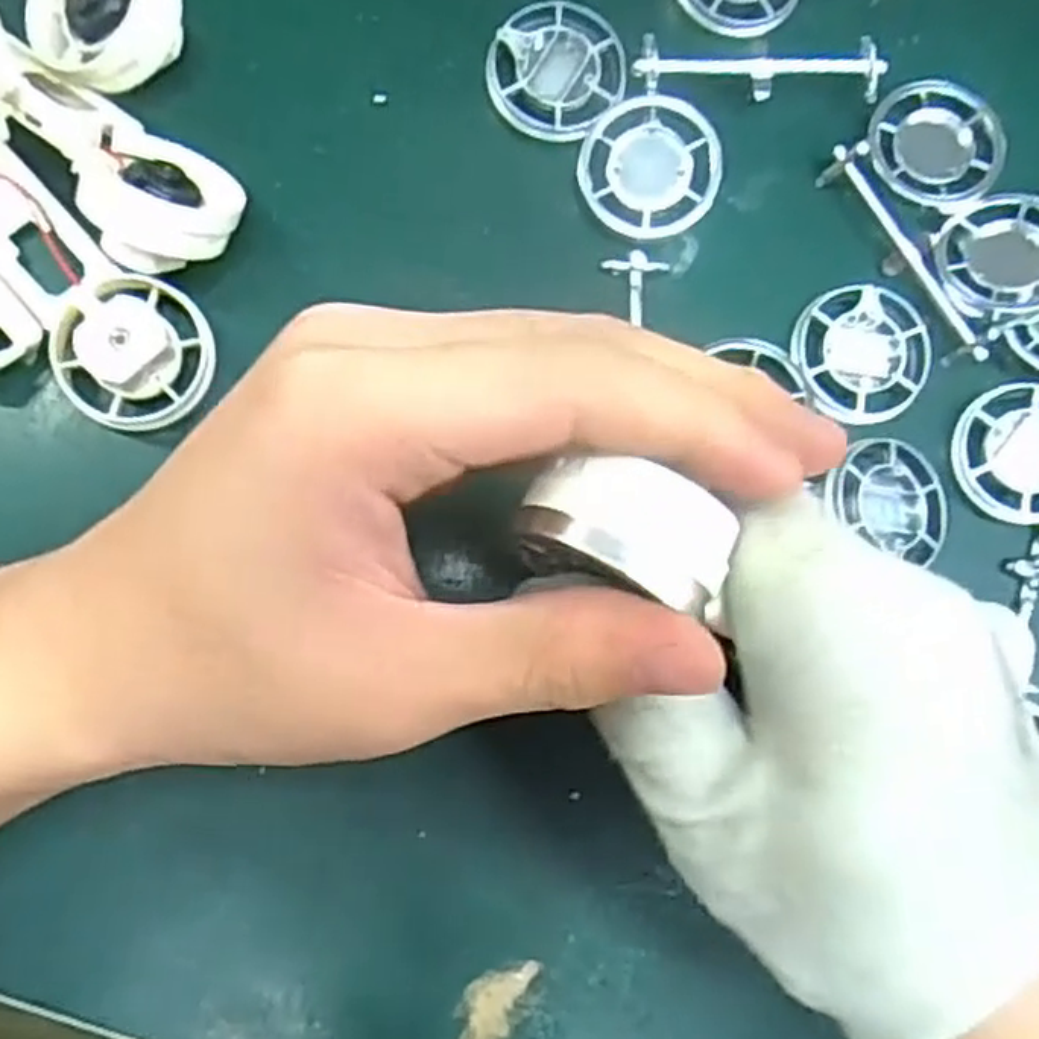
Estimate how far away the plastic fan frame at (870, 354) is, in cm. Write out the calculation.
Opposite edges: (790, 354), (932, 354)
Real size: about 4.0 cm
Apparent size = 932 - 790 = 142 px
Focal length: about 1030 px
Distance from the camera = focal length * real size / apparent size = 1030 * 4.0 / 142 = 29.0 cm
